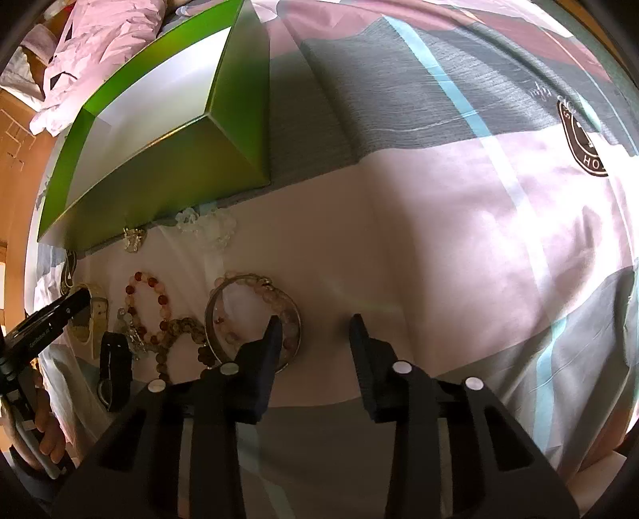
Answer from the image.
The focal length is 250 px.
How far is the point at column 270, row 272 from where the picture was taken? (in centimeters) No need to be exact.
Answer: 14 cm, roughly.
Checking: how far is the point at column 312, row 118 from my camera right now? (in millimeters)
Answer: 154 mm, roughly.
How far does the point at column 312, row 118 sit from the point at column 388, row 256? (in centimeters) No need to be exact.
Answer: Roughly 11 cm in a straight line.
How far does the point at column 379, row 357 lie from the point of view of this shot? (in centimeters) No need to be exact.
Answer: It's about 8 cm away.
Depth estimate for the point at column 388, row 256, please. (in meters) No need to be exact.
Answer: Close to 0.13 m.
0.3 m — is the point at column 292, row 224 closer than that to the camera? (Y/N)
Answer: Y.
